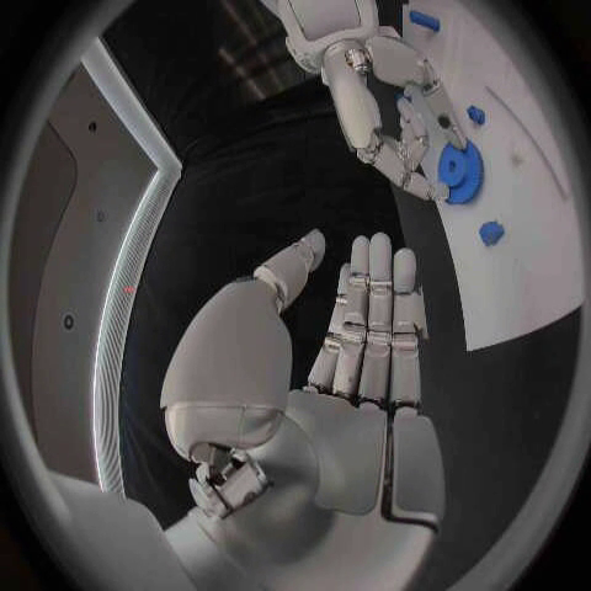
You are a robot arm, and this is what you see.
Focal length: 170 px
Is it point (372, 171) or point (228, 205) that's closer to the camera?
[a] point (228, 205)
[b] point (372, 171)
[b] point (372, 171)
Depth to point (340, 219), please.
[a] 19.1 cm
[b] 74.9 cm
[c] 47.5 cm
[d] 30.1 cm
[b] 74.9 cm
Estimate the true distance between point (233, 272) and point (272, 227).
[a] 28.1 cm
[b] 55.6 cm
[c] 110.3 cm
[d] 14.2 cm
[a] 28.1 cm
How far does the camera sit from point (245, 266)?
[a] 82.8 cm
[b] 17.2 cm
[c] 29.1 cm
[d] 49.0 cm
[a] 82.8 cm
